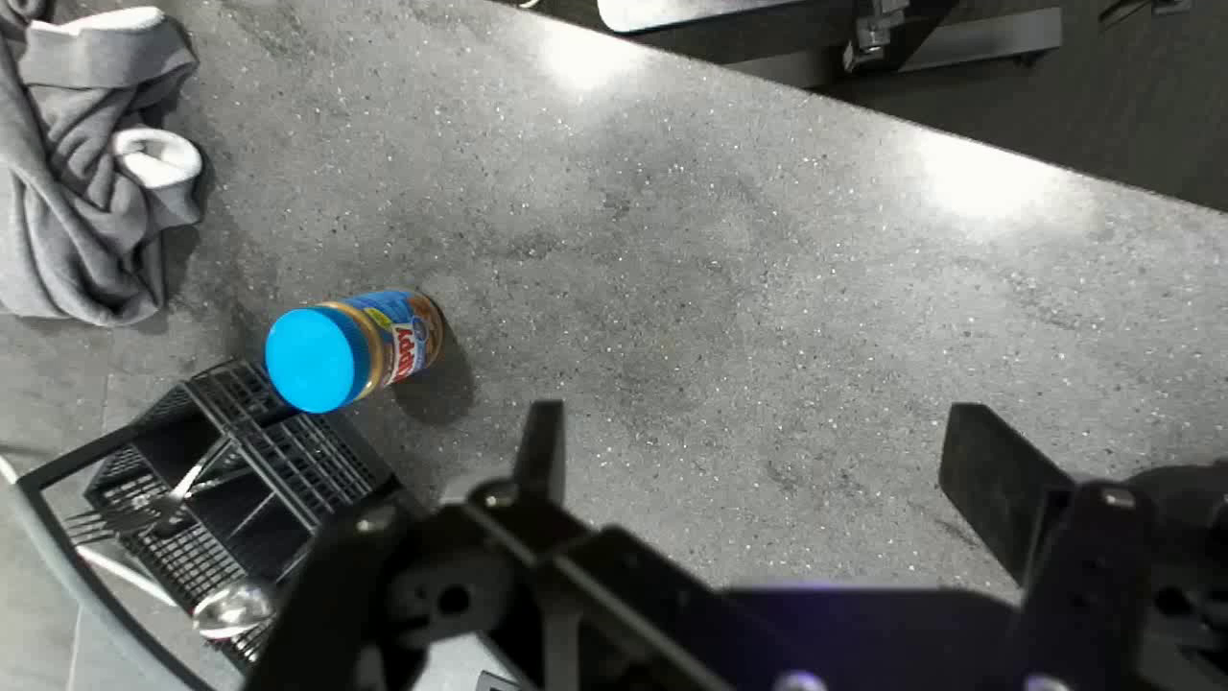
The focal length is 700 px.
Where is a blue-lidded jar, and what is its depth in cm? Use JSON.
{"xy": [311, 361], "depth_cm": 47.4}
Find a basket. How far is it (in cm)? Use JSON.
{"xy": [298, 456], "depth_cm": 55.3}
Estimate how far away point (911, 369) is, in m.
0.522
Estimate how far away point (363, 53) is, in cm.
56.7
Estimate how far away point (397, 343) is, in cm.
52.0
